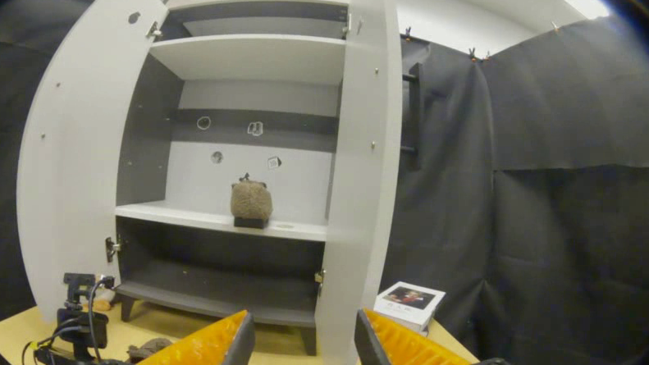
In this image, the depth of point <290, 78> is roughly 70 centimetres.
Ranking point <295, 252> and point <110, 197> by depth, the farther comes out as point <295, 252>.
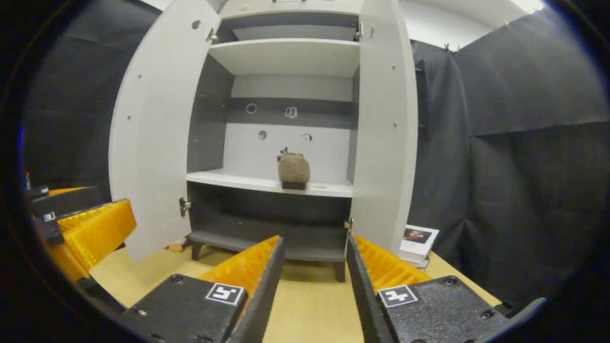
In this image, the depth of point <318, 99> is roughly 70 centimetres.
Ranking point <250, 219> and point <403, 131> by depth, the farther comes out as point <250, 219>.
